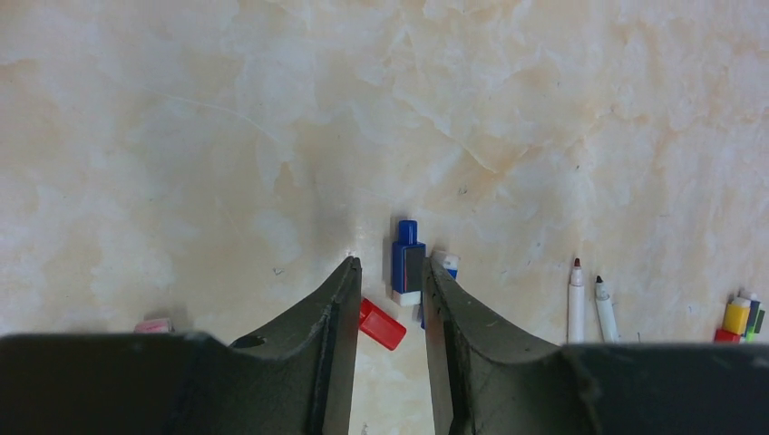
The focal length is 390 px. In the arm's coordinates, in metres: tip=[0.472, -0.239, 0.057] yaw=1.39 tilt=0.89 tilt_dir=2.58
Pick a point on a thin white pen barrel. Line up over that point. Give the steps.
Thin white pen barrel: pixel (575, 328)
Where the gripper would land: (357, 254)
Gap right in the image ~ 0.151 m
Gap up in the image ~ -0.058 m
Image right, in the arm's axes = (cos(yaw), sin(yaw)) = (cos(1.39), sin(1.39)) = (0.180, 0.984)
Image up, in the arm's axes = (-sin(yaw), cos(yaw)) = (-0.984, 0.180)
Move = gap right * image right + gap up * image up = 0.151 * (0.180, 0.984) + (-0.058) * (-0.984, 0.180) = (0.084, 0.138) m
Goal = tip + move = (0.472, -0.239) + (0.084, 0.138) = (0.556, -0.101) m
Distance to move = sqrt(0.084**2 + 0.138**2) = 0.162 m
Already lined up (within 0.02 m)? 0.162 >= 0.02, so no
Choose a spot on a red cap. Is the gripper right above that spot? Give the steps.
Red cap: pixel (383, 328)
Where the gripper would land: (357, 254)
Gap right in the image ~ 0.010 m
Gap up in the image ~ -0.035 m
Image right, in the arm's axes = (cos(yaw), sin(yaw)) = (cos(1.39), sin(1.39)) = (0.180, 0.984)
Image up, in the arm's axes = (-sin(yaw), cos(yaw)) = (-0.984, 0.180)
Move = gap right * image right + gap up * image up = 0.010 * (0.180, 0.984) + (-0.035) * (-0.984, 0.180) = (0.036, 0.004) m
Goal = tip + move = (0.472, -0.239) + (0.036, 0.004) = (0.508, -0.235) m
Distance to move = sqrt(0.036**2 + 0.004**2) = 0.036 m
Lined up (within 0.02 m)? 0.036 >= 0.02, so no
